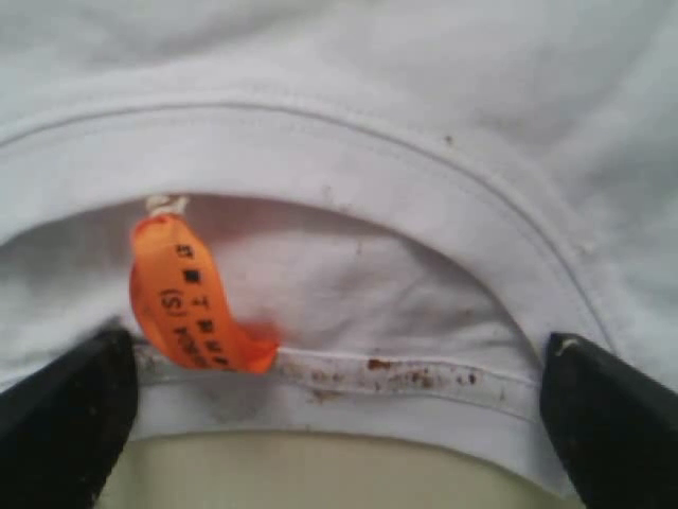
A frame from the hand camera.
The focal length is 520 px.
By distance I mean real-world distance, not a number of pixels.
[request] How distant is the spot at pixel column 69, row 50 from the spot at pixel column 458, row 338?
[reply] About 10.2 centimetres, straight-line.
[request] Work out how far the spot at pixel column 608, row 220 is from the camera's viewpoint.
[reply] Somewhere near 11.5 centimetres.
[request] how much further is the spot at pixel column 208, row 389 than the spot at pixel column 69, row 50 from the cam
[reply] The spot at pixel column 208, row 389 is 2.1 centimetres farther back.
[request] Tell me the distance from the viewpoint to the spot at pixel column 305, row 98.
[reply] Around 10.8 centimetres.
